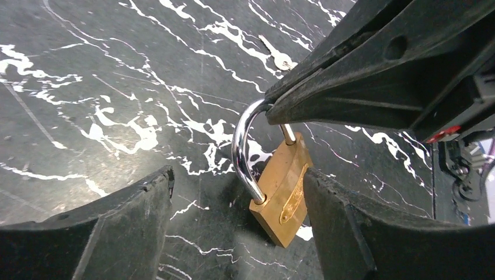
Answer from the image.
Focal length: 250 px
(1) Q: lateral offset of the padlock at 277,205 from the end effector's fingertips. No need to be exact. Tell me briefly.
Solution: 24 millimeters to the right or so.
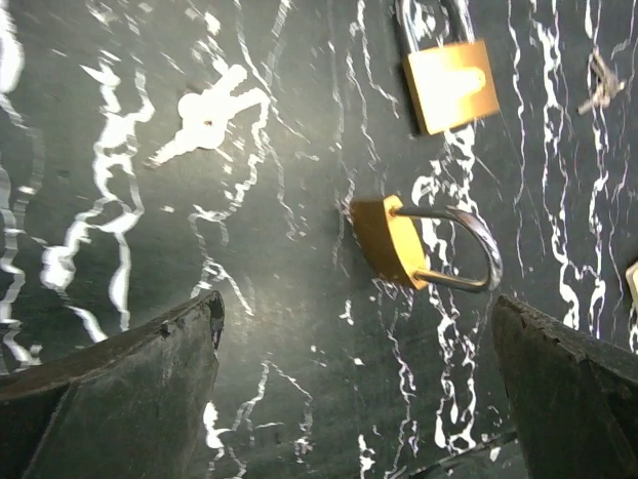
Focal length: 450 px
(2) Q: lateral offset of the brass padlock at 449,75 from the end effector's fingertips. No need to be exact. Tell me briefly.
Solution: 59 millimeters to the right or so.
